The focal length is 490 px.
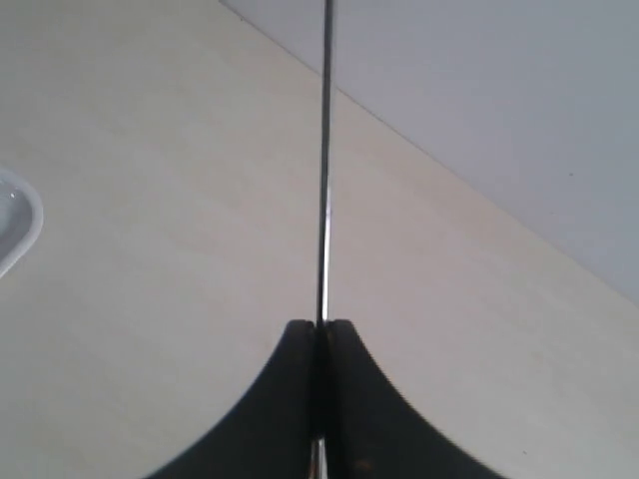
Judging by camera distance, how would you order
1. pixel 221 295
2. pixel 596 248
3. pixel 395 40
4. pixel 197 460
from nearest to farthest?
pixel 197 460 < pixel 221 295 < pixel 395 40 < pixel 596 248

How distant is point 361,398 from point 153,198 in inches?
11.87

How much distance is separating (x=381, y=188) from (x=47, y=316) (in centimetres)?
27.2

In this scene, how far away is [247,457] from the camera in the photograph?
0.064 metres

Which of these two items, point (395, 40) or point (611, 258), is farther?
point (611, 258)

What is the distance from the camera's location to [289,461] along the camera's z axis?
0.063 m

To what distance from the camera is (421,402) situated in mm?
375

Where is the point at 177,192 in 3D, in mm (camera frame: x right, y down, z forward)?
(-103, -20, 361)

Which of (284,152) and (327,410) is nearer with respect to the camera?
(327,410)

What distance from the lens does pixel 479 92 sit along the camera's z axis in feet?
1.261

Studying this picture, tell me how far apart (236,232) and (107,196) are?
9.1cm

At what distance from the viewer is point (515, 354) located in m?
0.425

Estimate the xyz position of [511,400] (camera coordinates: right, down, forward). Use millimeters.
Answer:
(159, 148, 406)

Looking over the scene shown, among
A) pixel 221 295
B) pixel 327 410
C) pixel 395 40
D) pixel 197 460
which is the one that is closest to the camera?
pixel 197 460

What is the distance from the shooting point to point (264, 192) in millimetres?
389

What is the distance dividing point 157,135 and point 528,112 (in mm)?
281

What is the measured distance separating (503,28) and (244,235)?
0.759 ft

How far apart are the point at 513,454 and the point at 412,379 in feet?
0.334

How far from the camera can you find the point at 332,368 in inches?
3.65

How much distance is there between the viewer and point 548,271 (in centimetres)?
47.5

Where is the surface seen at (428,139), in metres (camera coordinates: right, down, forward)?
(0.102, -0.074, 0.451)

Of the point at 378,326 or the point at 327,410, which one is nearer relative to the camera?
the point at 327,410

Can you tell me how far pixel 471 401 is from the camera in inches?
15.43
